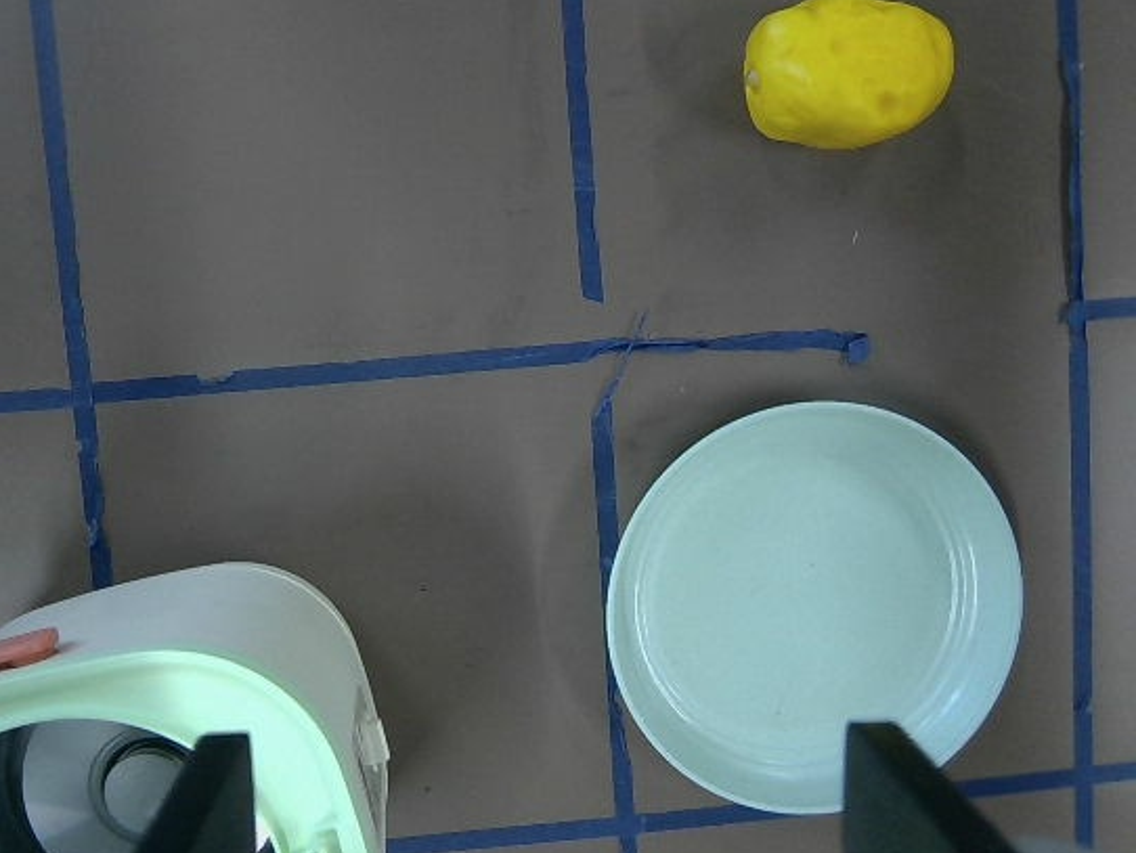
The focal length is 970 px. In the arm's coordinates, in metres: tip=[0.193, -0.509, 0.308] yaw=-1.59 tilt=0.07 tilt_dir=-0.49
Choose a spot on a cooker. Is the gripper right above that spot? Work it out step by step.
Cooker: pixel (128, 711)
Going straight down, the gripper lands at: (476, 500)
Offset right in the image: about -0.113 m
Offset up in the image: about -0.039 m
Image right, in the arm's axes = (cos(yaw), sin(yaw)) = (cos(-1.59), sin(-1.59)) = (-0.019, -1.000)
Image up, in the arm's axes = (-sin(yaw), cos(yaw)) = (1.000, -0.019)
Move = offset right * image right + offset up * image up = -0.113 * (-0.019, -1.000) + (-0.039) * (1.000, -0.019) = (-0.037, 0.114) m
Goal = tip + move = (0.193, -0.509) + (-0.037, 0.114) = (0.156, -0.395) m
Distance to move = sqrt((-0.037)^2 + 0.114^2) = 0.120 m
Lined up (within 0.02 m)? 0.120 >= 0.02, so no
